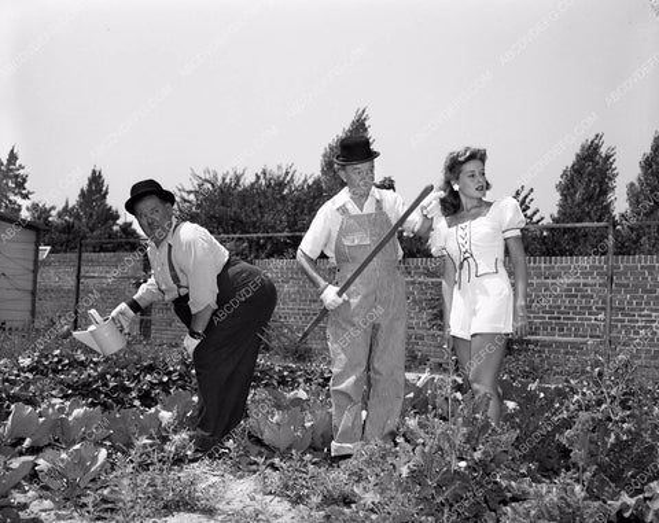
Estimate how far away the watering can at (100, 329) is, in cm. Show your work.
Endpoints: (72, 332), (126, 343)
True size: about 29.3 cm
Size in the image = sqrt((126 - 72)^2 + (343 - 332)^2) = 55 px
Focal length: about 900 px
Depth = focal length * true size / size in the image = 900 * 29.3 / 55 = 479.5 cm
